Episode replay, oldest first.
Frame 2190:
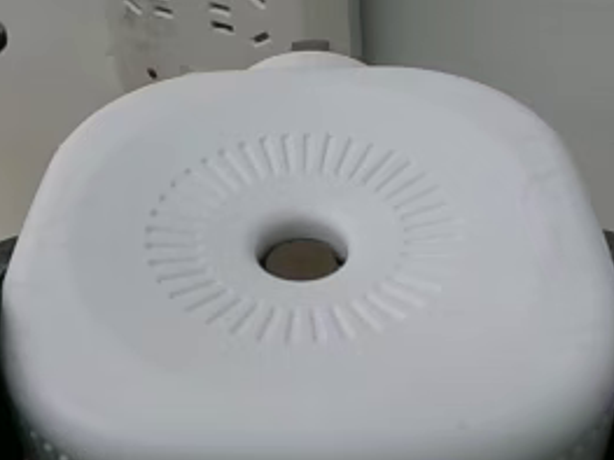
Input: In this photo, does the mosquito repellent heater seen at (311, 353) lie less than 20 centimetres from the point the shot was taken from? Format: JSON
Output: {"value": true}
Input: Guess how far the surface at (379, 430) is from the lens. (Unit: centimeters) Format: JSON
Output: {"value_cm": 6.9}
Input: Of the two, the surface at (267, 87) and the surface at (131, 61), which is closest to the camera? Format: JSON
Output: {"value": "surface at (267, 87)"}
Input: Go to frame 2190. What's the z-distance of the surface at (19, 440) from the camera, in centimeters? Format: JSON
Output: {"value_cm": 8.0}
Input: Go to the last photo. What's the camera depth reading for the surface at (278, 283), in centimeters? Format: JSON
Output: {"value_cm": 8.2}
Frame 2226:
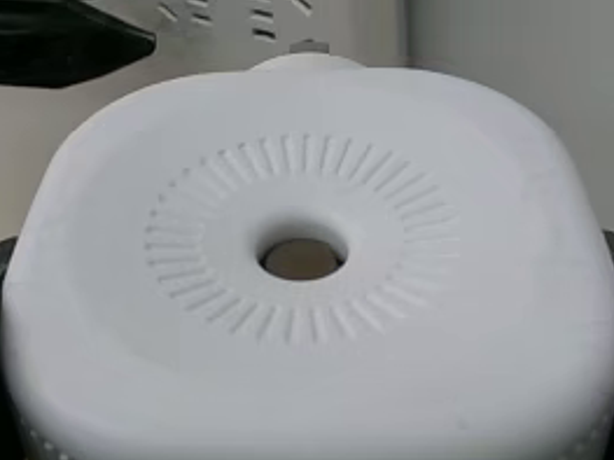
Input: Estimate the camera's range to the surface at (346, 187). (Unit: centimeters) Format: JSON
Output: {"value_cm": 9.1}
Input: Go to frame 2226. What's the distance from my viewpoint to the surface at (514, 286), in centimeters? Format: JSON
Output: {"value_cm": 7.9}
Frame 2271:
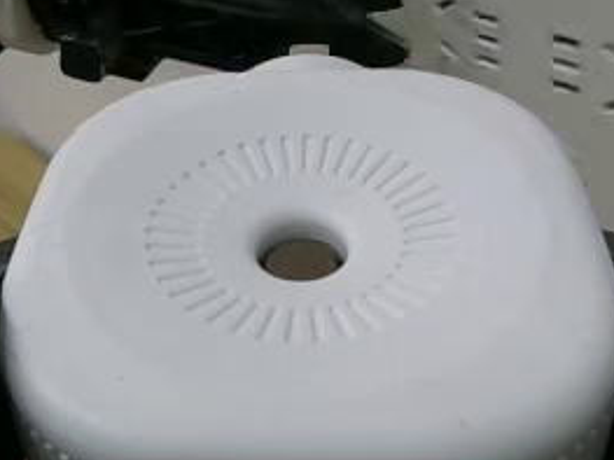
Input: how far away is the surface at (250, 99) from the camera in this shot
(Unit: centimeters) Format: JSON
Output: {"value_cm": 10.1}
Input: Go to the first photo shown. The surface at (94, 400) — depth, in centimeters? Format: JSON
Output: {"value_cm": 7.1}
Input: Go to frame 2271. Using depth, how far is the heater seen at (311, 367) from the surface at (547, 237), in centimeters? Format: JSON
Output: {"value_cm": 2.5}
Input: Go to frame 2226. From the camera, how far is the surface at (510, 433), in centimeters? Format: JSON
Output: {"value_cm": 6.9}
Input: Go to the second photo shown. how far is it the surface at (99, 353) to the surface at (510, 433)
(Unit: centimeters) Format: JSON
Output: {"value_cm": 3.2}
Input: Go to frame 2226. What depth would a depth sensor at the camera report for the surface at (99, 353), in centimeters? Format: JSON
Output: {"value_cm": 7.3}
